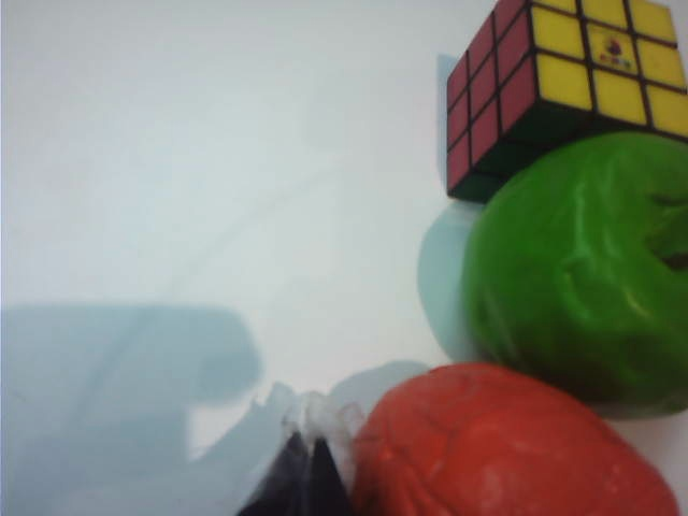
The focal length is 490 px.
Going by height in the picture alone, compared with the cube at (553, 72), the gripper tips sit lower.
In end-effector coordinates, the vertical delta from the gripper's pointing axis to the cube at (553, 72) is 5.8 cm up.
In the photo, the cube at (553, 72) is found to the right of the gripper.
